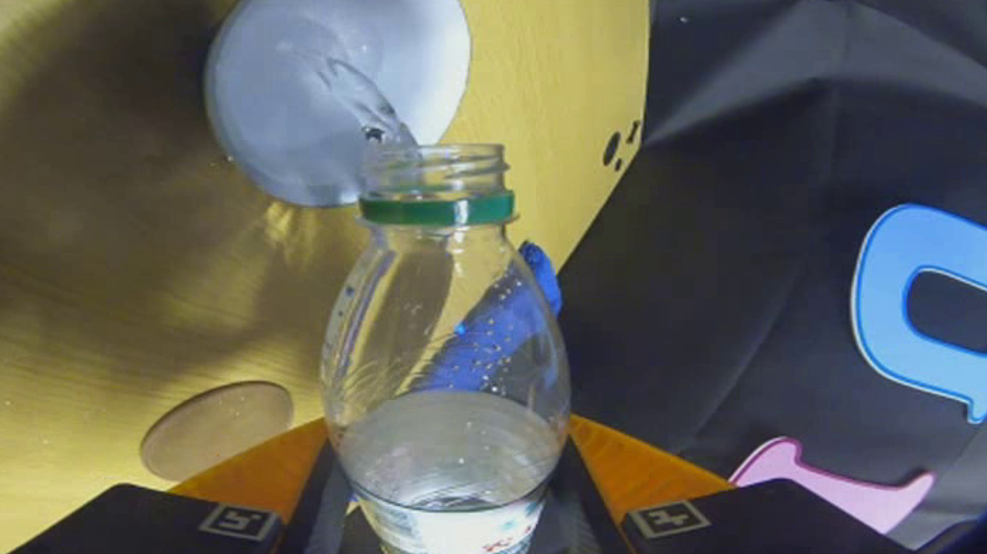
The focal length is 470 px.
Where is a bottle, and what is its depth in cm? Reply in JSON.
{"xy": [441, 359], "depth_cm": 9.5}
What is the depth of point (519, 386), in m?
0.099
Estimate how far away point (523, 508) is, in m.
0.108
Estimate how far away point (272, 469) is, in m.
0.103
